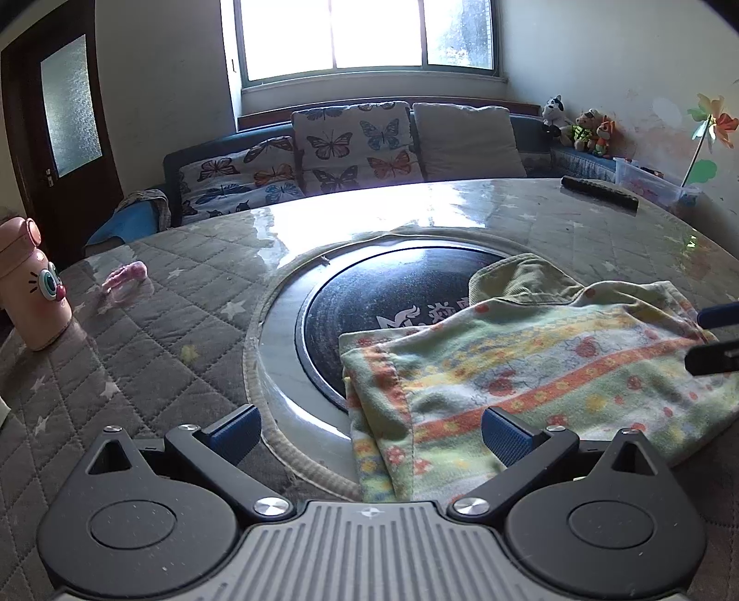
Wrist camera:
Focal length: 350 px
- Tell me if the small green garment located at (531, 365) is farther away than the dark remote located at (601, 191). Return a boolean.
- false
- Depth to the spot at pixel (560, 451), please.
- 7.7 cm
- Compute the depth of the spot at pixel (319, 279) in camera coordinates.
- 31.7 cm
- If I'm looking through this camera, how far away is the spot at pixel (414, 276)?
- 31.0 cm
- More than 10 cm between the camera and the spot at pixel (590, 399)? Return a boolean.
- true
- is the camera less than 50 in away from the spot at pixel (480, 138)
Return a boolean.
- false
